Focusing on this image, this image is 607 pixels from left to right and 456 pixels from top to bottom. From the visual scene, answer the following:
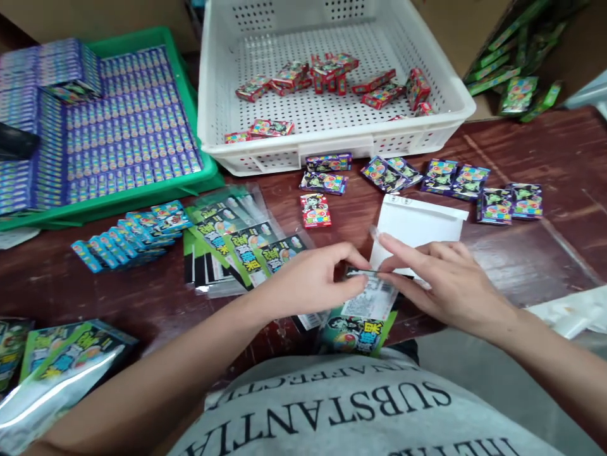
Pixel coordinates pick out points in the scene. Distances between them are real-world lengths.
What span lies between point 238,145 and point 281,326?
37.1 cm

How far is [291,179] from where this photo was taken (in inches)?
15.68

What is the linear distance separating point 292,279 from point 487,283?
176mm

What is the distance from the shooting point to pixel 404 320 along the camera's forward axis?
11.67 inches

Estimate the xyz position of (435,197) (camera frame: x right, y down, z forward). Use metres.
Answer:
(0.241, -0.074, 0.346)

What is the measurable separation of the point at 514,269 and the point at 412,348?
0.266 m

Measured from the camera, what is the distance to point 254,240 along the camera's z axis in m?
0.358

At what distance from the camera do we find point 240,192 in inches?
15.49

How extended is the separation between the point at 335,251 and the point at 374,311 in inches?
5.02

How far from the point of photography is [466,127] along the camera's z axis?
37.7cm

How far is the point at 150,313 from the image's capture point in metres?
0.357

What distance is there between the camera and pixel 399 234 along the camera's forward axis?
1.025 feet

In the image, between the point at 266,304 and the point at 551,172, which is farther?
the point at 551,172

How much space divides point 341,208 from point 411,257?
21.3 centimetres

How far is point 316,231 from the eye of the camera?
35.4 centimetres

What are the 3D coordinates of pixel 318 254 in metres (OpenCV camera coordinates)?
(0.016, 0.035, 0.205)

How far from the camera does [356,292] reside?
20.3cm

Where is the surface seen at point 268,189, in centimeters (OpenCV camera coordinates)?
(-6.7, -9.9, 39.6)

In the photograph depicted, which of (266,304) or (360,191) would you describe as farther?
(360,191)

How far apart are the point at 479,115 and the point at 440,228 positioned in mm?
333
